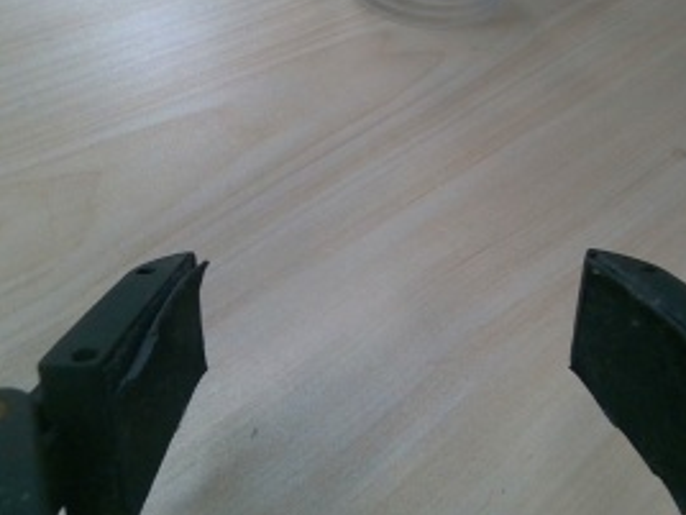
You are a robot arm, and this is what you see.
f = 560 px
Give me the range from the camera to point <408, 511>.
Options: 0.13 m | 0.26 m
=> 0.13 m
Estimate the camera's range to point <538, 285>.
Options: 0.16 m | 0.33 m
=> 0.16 m
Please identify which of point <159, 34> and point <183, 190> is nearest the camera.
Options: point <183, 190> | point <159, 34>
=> point <183, 190>
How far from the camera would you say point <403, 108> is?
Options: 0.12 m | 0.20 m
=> 0.20 m
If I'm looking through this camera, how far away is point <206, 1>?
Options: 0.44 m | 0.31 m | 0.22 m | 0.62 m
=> 0.22 m
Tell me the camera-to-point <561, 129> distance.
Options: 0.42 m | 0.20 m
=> 0.20 m
